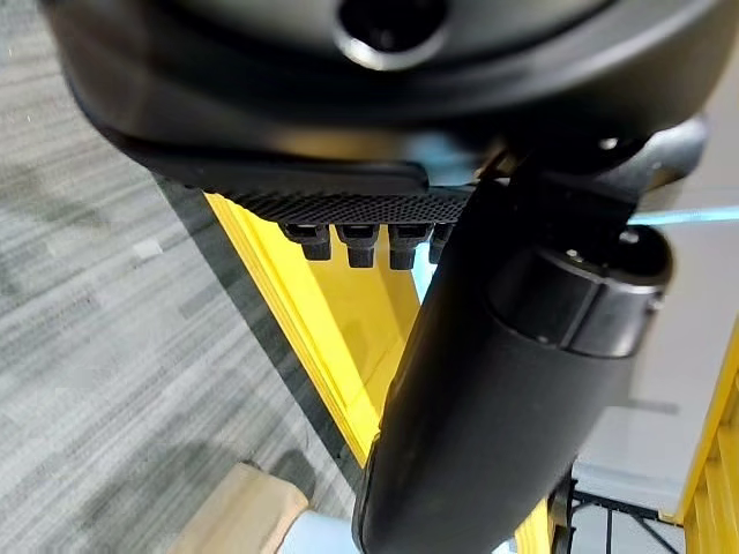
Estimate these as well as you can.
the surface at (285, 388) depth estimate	0.913m.
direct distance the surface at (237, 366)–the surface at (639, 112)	0.852m.
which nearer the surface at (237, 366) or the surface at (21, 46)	The surface at (21, 46).
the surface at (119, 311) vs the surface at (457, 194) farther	The surface at (119, 311).
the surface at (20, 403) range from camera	0.500m.
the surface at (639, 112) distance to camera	0.047m.
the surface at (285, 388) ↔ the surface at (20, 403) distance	0.501m.
